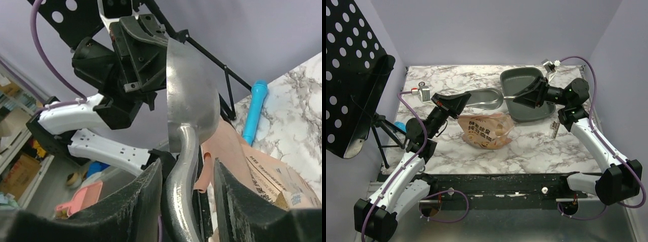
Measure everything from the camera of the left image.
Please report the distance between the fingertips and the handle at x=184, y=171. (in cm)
Close to 1.3 cm.
